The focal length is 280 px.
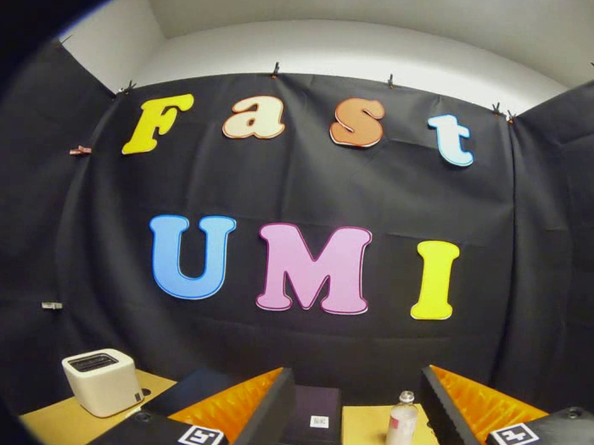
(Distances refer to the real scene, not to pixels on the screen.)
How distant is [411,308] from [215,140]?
99.1 cm

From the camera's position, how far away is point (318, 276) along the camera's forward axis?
850 mm

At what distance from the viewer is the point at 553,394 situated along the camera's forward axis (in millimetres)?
419

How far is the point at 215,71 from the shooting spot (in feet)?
3.727

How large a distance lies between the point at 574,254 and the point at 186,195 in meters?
1.373

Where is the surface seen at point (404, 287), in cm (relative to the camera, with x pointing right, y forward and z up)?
(34.0, 81.9, -23.8)

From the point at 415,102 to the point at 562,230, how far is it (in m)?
0.828

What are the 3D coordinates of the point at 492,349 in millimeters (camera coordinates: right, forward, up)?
(699, 726, -527)

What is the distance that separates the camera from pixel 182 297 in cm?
87.2

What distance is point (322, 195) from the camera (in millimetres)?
920

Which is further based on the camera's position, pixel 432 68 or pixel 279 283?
pixel 432 68

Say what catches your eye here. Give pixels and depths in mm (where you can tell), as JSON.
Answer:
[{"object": "black oven", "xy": [311, 441], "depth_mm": 266}, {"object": "small bottle", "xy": [401, 421], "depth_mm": 378}, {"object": "white toaster", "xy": [102, 381]}]

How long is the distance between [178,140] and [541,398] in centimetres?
174.9

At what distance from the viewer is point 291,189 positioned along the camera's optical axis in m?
0.939

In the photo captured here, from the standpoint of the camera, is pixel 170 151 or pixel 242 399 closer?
pixel 242 399

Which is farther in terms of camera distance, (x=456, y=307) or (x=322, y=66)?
(x=322, y=66)

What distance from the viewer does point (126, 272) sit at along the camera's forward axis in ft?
2.962

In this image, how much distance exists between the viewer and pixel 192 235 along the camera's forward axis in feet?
3.019
